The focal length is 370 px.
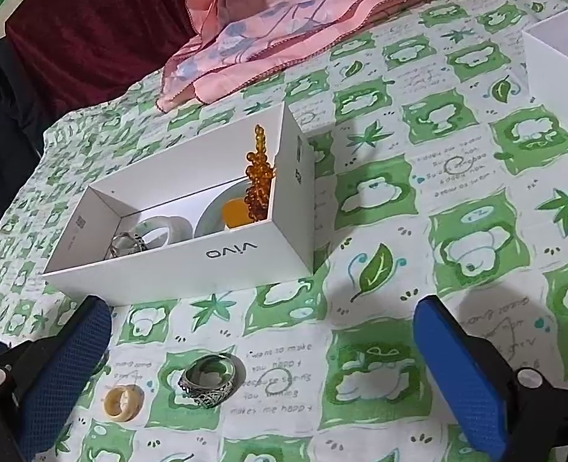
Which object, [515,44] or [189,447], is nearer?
[189,447]

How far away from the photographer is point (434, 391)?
12.0cm

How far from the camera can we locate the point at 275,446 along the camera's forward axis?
0.133 m

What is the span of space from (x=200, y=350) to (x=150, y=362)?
3.6cm

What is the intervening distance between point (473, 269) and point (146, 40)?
59.6 centimetres

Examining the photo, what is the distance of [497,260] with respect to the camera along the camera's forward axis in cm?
13.8

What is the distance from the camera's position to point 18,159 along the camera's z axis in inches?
32.02

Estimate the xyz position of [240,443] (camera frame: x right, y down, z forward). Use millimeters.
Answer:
(-17, 92, 140)

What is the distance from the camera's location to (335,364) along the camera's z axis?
0.478ft

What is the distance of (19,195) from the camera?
1.846 feet

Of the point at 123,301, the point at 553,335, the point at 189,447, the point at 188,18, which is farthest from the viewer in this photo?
the point at 188,18

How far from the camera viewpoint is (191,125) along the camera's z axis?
36.1 cm

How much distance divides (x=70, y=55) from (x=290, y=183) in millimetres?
634

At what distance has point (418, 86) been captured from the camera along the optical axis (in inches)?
9.16

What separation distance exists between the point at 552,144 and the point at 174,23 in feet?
1.796

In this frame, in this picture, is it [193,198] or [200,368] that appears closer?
[200,368]

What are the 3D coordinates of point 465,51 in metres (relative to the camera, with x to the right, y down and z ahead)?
(0.141, -0.132, 0.233)
